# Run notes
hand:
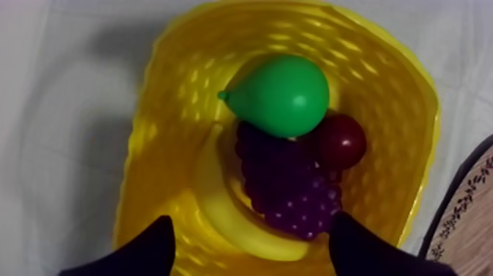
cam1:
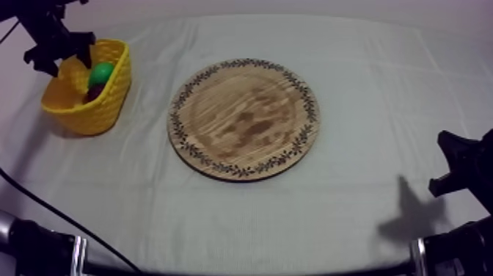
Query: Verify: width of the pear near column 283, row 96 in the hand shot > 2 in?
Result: yes
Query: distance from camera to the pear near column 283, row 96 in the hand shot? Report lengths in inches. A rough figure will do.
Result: 8
